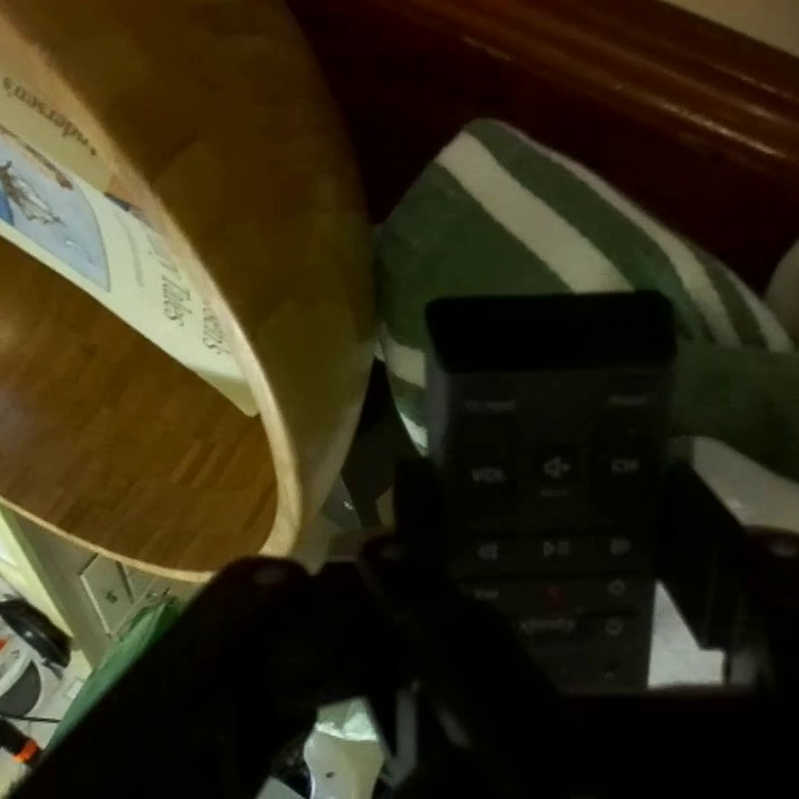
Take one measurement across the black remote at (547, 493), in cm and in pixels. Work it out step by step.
Actual size ≈ 3.9 cm
Opposite edges: (445, 495), (659, 492)
Size in pixels = √((659 - 445)² + (495 - 492)²) = 214 px
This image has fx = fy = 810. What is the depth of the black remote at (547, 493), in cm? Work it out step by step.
Distance = focal length · actual size / size in pixels = 810 · 3.9 / 214 = 14.8 cm
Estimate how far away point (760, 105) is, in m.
0.227
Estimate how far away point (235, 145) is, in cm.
16.1
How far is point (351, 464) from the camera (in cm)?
36.4
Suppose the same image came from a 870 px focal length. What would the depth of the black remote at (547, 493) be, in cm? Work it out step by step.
Distance = focal length · actual size / size in pixels = 870 · 3.9 / 214 = 15.9 cm
